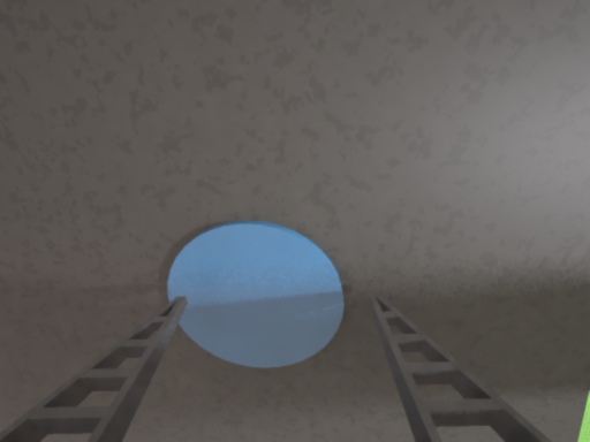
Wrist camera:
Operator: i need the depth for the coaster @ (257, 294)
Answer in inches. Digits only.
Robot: 4.4
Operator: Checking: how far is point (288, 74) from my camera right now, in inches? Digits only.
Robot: 3.2
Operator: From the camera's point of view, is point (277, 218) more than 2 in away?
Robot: Yep.
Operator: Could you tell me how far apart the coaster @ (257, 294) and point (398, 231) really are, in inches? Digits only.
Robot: 2.9
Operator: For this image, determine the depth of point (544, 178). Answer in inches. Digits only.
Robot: 3.5
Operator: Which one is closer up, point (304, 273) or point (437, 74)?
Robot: point (437, 74)
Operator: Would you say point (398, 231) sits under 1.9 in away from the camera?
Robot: Nope.
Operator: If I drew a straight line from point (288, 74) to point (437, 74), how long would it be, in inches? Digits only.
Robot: 2.1
